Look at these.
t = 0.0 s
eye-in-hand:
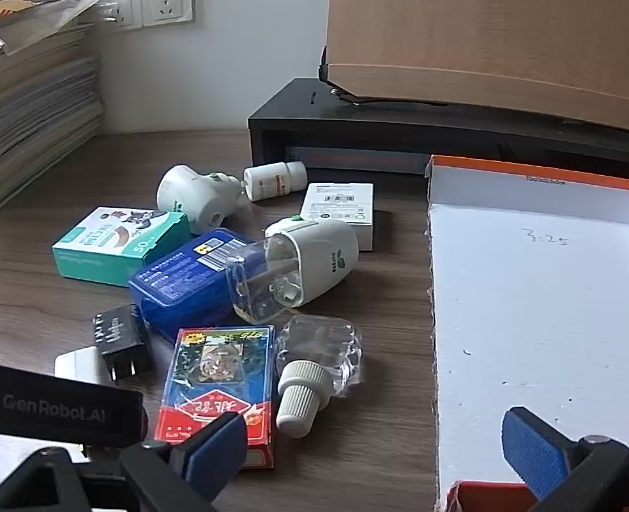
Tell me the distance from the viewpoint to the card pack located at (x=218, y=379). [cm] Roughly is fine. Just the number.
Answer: 25
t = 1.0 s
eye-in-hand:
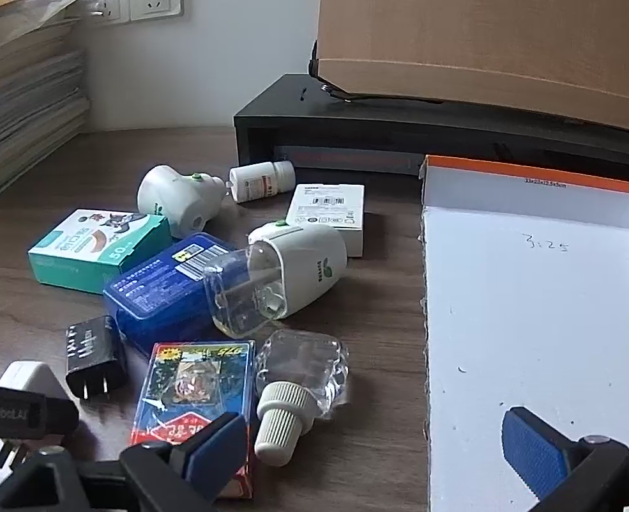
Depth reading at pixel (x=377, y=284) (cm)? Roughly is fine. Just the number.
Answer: 33
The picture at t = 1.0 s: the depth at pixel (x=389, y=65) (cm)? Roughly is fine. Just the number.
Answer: 44
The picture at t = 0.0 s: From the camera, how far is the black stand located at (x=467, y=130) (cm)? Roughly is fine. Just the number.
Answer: 42
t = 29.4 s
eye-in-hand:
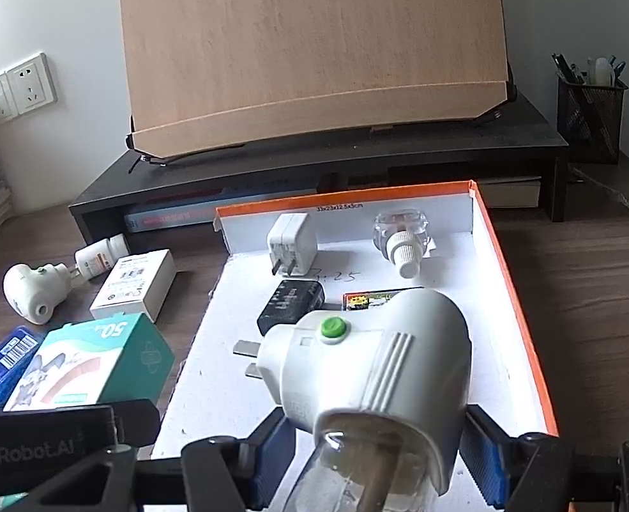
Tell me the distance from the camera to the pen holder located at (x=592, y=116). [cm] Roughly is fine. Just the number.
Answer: 46
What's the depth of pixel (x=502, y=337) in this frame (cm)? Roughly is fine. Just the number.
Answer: 29
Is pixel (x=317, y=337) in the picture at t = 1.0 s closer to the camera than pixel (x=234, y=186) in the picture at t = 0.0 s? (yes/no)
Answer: Yes.
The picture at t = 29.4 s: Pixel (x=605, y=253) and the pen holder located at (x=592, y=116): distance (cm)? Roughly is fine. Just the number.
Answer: 21
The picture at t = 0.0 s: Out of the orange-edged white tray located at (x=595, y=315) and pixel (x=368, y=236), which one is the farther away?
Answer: pixel (x=368, y=236)
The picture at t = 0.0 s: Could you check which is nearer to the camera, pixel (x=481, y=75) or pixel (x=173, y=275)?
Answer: pixel (x=173, y=275)
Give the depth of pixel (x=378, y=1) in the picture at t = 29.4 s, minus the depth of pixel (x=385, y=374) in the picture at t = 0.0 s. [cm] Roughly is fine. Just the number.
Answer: 14
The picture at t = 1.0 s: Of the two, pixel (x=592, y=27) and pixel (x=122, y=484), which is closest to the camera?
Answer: pixel (x=122, y=484)
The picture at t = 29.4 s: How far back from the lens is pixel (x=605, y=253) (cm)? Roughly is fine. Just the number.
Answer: 35
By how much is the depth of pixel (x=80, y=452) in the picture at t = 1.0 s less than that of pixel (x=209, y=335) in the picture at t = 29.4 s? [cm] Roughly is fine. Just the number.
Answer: 14
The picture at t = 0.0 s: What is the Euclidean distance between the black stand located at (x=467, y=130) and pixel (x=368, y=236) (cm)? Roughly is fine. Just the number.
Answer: 15
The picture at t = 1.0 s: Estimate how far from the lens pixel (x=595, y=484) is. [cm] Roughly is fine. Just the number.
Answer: 6
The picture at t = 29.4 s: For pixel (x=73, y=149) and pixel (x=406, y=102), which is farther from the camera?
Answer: pixel (x=73, y=149)
